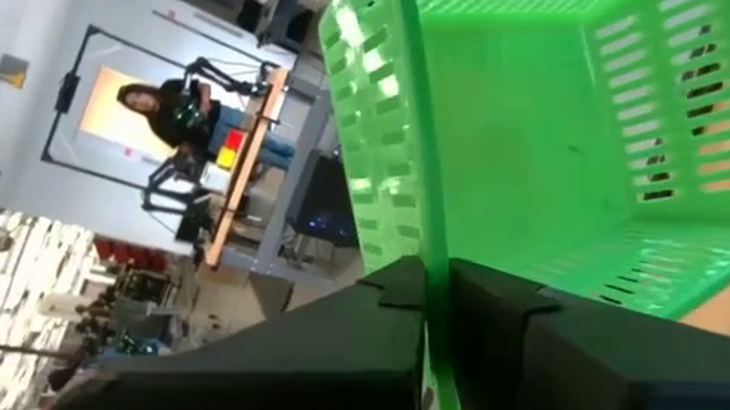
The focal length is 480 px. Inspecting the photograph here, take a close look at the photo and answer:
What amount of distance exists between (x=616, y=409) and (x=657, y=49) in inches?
9.83

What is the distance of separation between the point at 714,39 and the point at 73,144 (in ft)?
12.355

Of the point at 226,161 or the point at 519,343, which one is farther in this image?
the point at 226,161

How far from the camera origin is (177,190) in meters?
3.282

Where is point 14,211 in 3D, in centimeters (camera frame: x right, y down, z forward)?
(-302.6, 5.6, 430.1)

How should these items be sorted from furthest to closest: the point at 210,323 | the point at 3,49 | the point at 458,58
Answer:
the point at 210,323 > the point at 3,49 > the point at 458,58

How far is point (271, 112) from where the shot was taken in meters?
2.847

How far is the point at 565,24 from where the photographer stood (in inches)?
9.59

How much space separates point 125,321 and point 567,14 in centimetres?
519.7

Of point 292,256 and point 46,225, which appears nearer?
point 292,256

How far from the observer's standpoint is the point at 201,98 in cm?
321.8

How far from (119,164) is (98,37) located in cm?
84.4

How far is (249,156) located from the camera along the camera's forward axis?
9.208 ft

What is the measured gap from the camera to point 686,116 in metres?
0.226

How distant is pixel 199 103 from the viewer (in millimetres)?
3207

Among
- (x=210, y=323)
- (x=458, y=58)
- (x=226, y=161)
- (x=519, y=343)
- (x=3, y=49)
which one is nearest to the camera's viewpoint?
(x=519, y=343)

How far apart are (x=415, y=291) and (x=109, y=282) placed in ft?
17.511

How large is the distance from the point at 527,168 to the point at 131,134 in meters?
3.708

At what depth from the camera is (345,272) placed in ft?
10.323

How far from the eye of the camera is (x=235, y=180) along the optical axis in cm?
281.7

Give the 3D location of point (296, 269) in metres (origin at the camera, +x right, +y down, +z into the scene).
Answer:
(-0.432, 0.412, 3.113)

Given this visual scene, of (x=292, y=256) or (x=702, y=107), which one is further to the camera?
(x=292, y=256)

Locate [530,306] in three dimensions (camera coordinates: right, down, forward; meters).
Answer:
(0.023, 0.014, 0.066)
